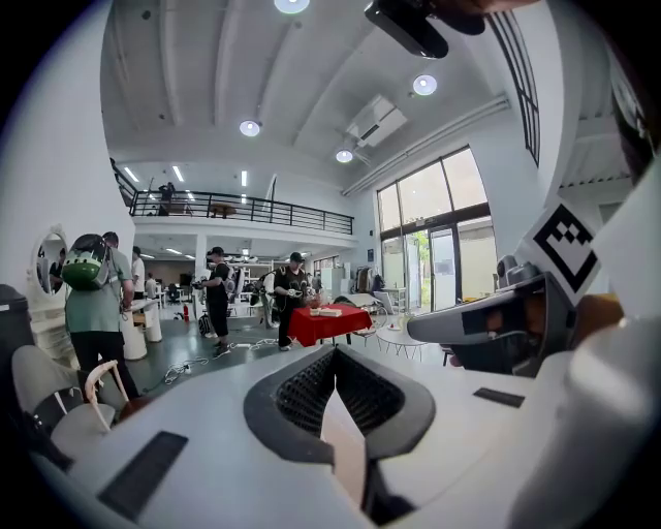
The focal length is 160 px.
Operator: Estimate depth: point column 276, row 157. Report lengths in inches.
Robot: 198 in, roughly.
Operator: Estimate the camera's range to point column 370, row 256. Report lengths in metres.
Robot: It's 5.64 m away.
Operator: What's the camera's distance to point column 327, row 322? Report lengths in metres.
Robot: It's about 1.53 m away.
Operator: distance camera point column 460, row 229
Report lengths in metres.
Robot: The depth is 3.30 m.
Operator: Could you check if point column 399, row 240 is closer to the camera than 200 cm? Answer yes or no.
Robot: No.
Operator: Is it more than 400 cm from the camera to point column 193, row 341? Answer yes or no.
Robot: No.
